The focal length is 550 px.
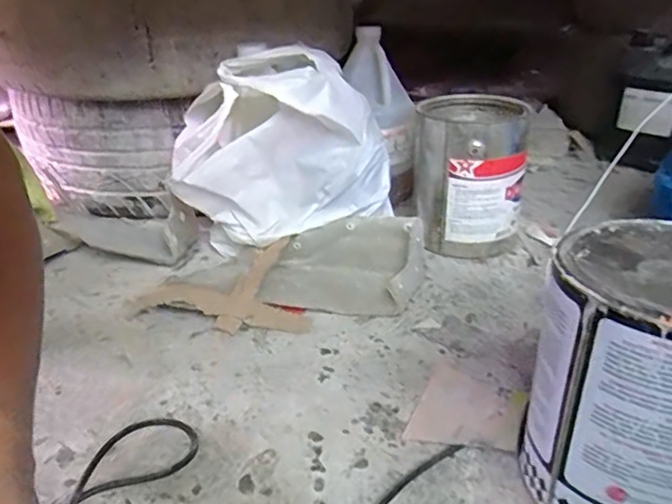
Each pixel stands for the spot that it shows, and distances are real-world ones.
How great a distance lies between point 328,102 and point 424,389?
36.4cm

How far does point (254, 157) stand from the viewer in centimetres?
76.0

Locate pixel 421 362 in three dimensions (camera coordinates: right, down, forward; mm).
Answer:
(95, 123, 611)

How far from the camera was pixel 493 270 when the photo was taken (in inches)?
30.95

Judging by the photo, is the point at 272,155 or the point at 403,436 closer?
the point at 403,436

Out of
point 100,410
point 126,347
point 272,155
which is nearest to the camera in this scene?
point 100,410

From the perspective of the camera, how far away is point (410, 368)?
1.974 ft

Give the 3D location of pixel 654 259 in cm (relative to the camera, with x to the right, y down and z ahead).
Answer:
(23.0, 0.6, 39.7)

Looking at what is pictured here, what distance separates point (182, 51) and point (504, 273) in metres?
0.54

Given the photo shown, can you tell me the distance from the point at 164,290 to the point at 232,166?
18.5 centimetres

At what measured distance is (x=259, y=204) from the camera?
794mm

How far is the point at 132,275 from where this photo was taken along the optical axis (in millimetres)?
785

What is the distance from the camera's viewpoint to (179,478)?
483 mm

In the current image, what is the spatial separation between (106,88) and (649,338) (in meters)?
0.74

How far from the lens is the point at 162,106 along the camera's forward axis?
0.85m

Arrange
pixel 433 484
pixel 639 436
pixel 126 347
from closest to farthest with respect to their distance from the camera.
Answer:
pixel 639 436, pixel 433 484, pixel 126 347

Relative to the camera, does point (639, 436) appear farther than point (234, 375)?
No

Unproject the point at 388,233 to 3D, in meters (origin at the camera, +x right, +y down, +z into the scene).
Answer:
(0.072, -0.025, 0.753)

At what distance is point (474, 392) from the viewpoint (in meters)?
0.56

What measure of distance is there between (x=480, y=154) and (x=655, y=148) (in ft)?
1.81

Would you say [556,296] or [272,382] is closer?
[556,296]

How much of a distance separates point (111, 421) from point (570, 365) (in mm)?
424

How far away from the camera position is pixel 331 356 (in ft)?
2.05
